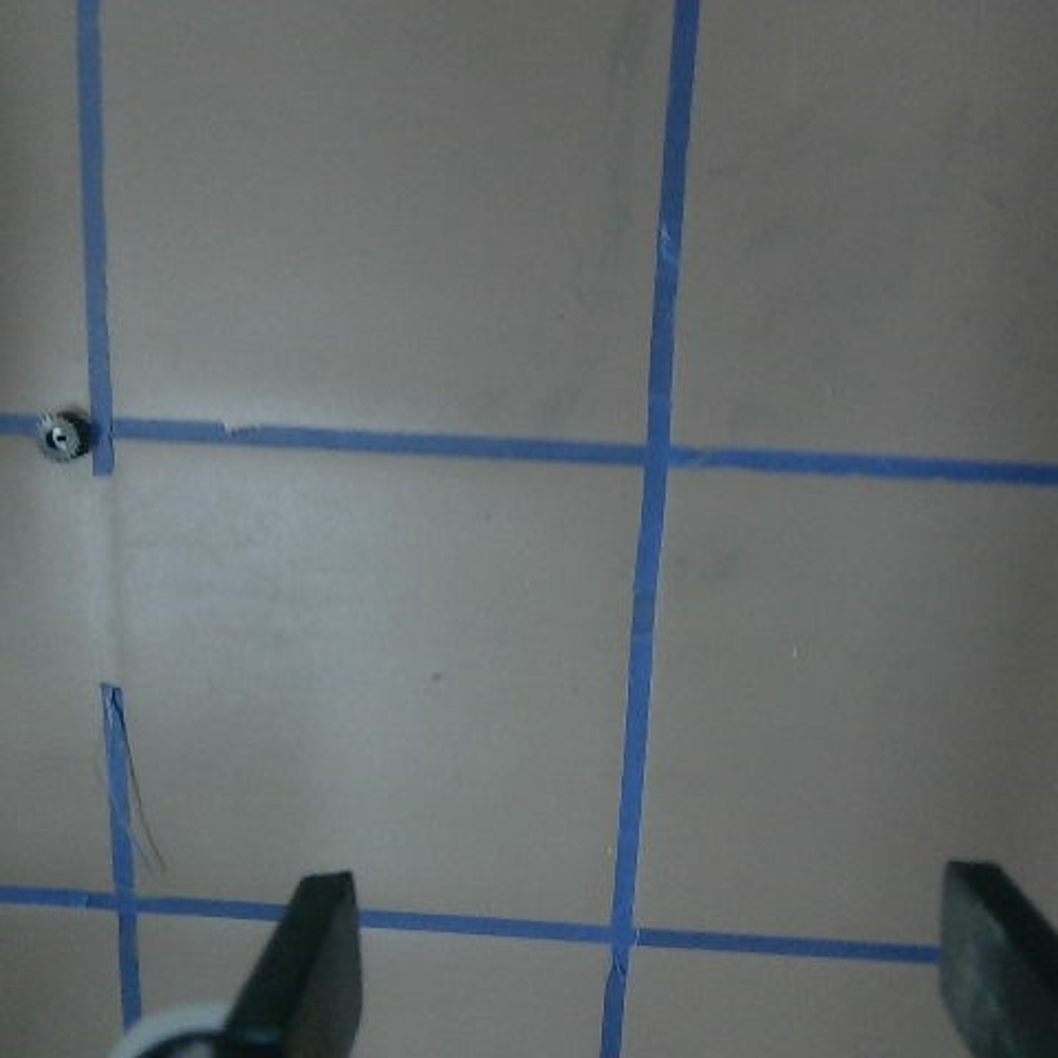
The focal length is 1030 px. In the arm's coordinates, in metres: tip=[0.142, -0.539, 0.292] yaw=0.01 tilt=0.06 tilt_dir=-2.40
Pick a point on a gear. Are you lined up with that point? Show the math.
Gear: at (65, 439)
Spot straight below the gripper: (624, 557)
Gap right in the picture ≈ -0.246 m
Gap up in the picture ≈ 0.058 m
Picture right, in the arm's axes = (cos(yaw), sin(yaw)) = (cos(0.01), sin(0.01)) = (1.000, 0.010)
Picture up, in the arm's axes = (-sin(yaw), cos(yaw)) = (-0.010, 1.000)
Move = gap right · picture right + gap up · picture up = -0.246 · (1.000, 0.010) + 0.058 · (-0.010, 1.000) = (-0.247, 0.056) m
Goal = tip + move = (0.142, -0.539) + (-0.247, 0.056) = (-0.105, -0.483) m
Length of the move = √((-0.247)² + 0.056²) = 0.253 m
Lined up (within 0.02 m)? 0.253 ≥ 0.02, so no
